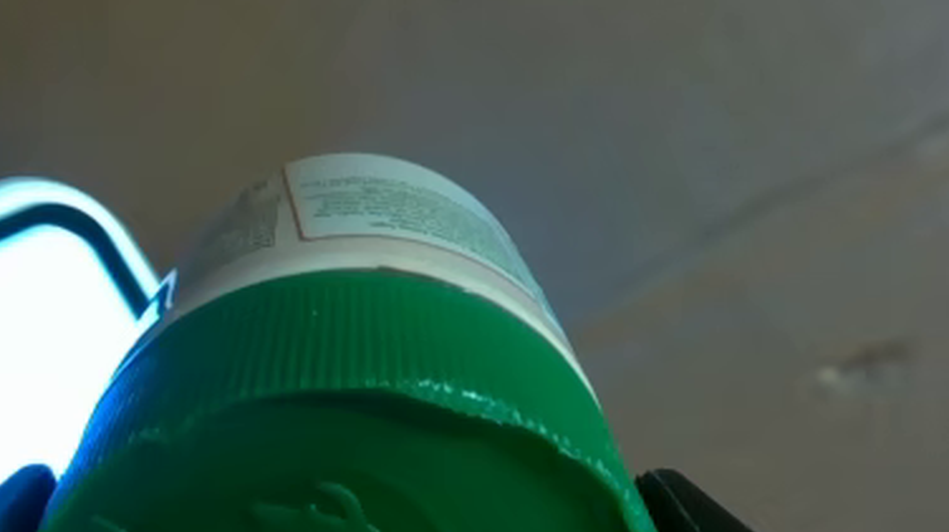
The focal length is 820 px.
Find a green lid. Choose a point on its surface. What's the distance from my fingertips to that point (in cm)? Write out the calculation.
Where the fingertips would meet: at (372, 513), depth ≈ 9.5 cm
Green lid: at (344, 503), depth ≈ 7.1 cm
Ahead = object depth - fingertip depth = 7.1 - 9.5 = -2.4 cm
Right of the fingertips ≈ -0.2 cm
Down from the fingertips ≈ -1.0 cm
Distance = sqrt(ahead^2 + right^2 + down^2) = sqrt((-2.4)^2 + (-0.2)^2 + (-1.0)^2) = 2.6 cm
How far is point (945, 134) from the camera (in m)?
0.182
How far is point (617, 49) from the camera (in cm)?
20.9
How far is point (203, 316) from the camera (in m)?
0.086
